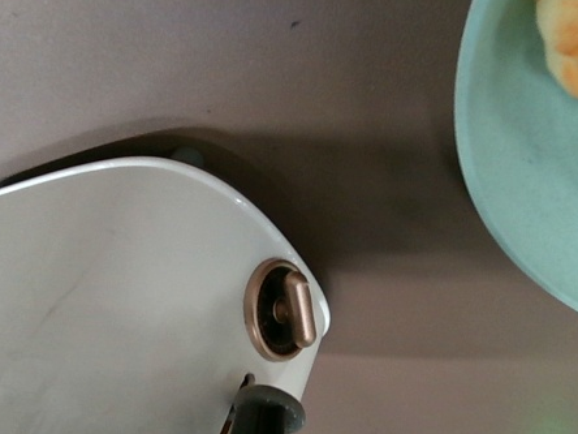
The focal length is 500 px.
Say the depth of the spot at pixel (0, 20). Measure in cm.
19.1cm
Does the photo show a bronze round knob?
yes
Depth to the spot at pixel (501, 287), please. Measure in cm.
20.7cm
